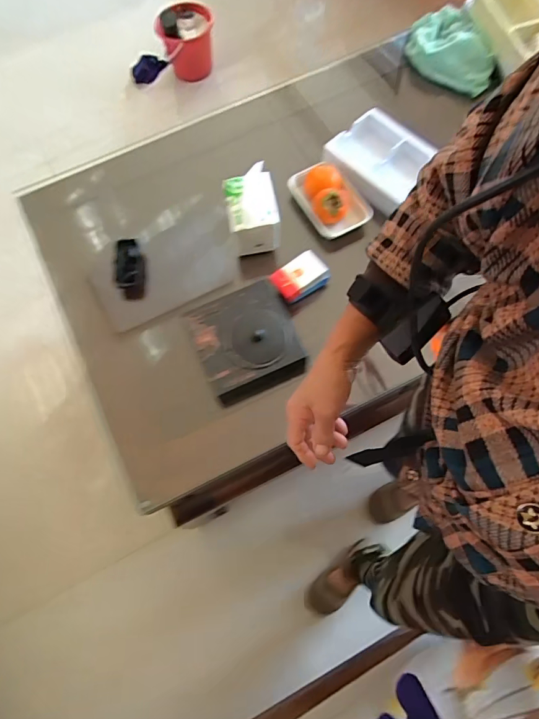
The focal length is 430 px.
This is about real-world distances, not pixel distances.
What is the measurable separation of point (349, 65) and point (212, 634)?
1.553 metres

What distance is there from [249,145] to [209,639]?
1.314 meters

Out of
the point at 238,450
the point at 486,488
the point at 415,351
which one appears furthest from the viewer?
the point at 238,450

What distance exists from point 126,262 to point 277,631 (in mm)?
1066

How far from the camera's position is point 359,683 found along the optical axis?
68.5 cm

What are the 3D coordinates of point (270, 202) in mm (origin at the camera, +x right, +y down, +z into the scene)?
(1, -292, 844)

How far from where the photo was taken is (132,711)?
1043 millimetres

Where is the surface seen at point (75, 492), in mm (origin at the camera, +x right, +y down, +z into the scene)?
(-675, 468, 1438)

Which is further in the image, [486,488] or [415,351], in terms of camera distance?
[415,351]

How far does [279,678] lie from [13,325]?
1.543 m

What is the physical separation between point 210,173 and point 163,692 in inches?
54.66

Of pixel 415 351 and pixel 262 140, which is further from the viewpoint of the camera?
pixel 262 140

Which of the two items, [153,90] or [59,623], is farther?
[153,90]

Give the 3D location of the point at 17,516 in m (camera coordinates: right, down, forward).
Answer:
(-0.805, 0.504, 1.307)

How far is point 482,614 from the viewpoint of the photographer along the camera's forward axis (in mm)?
522

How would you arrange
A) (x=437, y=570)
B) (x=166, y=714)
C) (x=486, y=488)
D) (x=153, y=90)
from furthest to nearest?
(x=153, y=90) > (x=166, y=714) > (x=437, y=570) > (x=486, y=488)

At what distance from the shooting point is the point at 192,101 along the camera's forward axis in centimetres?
200.2

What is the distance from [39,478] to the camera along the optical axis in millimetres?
1412

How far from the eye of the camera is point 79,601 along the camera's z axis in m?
1.136

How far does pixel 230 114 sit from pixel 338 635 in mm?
1313

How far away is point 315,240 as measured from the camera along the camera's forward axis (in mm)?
934

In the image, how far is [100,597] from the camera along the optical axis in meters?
1.143

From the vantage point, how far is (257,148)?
1.095 metres
